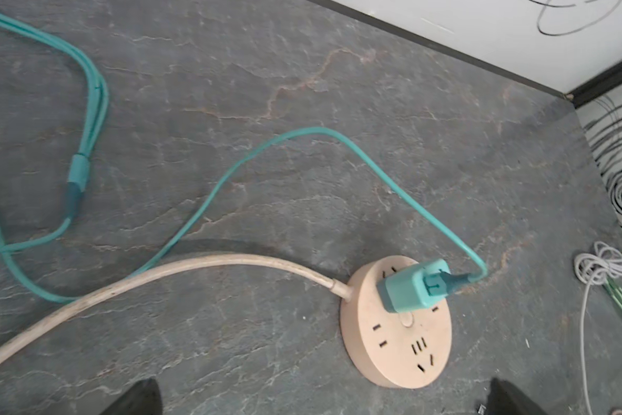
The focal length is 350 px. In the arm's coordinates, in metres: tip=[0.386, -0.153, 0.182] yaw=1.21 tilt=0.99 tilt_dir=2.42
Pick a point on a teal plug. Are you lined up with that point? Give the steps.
Teal plug: at (420, 286)
Going straight down, the gripper lands at: (194, 380)
Offset right in the picture ~ 0.137 m
Offset up in the picture ~ 0.057 m
Picture right, in the arm's axes = (cos(yaw), sin(yaw)) = (cos(1.21), sin(1.21)) = (0.353, 0.936)
Picture up, in the arm's axes = (-sin(yaw), cos(yaw)) = (-0.936, 0.353)
Move = offset right * picture right + offset up * picture up = 0.137 * (0.353, 0.936) + 0.057 * (-0.936, 0.353) = (-0.005, 0.148) m
Target = tip + move = (0.386, -0.153) + (-0.005, 0.148) = (0.381, -0.005) m
Length of the move = sqrt((-0.005)**2 + 0.148**2) = 0.148 m
Lined up (within 0.02 m)? 0.148 >= 0.02, so no
